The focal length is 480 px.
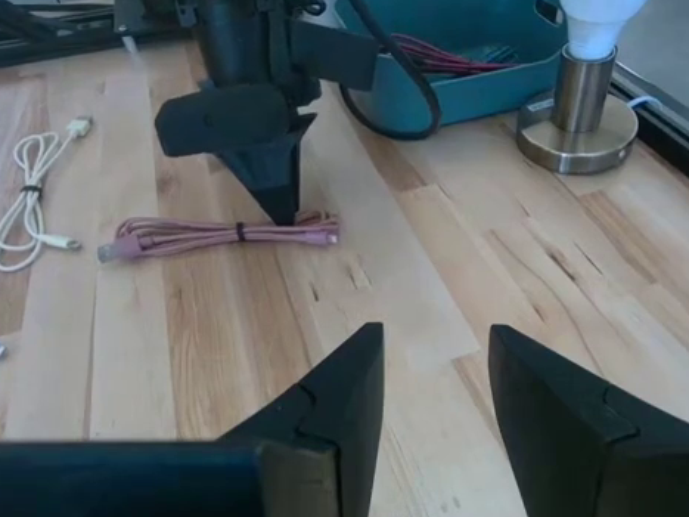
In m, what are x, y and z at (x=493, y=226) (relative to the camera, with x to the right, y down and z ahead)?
(0.108, -0.023, 0.341)

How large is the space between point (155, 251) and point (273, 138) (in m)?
0.146

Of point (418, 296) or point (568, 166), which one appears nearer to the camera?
point (418, 296)

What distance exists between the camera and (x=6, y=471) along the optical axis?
0.038 metres

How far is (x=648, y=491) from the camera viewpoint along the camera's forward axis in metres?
0.048

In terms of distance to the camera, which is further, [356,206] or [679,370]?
[356,206]

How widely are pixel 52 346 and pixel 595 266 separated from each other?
0.349m

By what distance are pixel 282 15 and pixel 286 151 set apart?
3.07 inches

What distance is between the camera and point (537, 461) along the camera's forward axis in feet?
0.249

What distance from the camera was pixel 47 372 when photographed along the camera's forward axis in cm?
29.8

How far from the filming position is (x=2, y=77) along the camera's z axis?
0.562m

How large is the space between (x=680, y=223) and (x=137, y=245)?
38.4 cm

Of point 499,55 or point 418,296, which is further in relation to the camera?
point 499,55

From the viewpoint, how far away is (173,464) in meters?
0.037

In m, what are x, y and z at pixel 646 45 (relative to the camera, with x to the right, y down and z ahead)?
(1.533, -1.083, 2.288)

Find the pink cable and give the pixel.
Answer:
(214, 234)

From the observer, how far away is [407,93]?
385 millimetres

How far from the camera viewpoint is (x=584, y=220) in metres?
0.336
